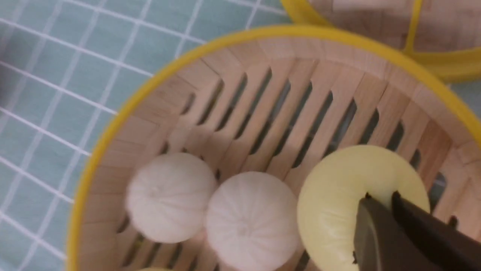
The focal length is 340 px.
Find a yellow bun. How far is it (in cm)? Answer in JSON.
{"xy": [363, 169], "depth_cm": 12.0}
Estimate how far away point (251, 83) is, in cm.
22.5
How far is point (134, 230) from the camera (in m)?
0.223
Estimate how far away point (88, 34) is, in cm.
34.4
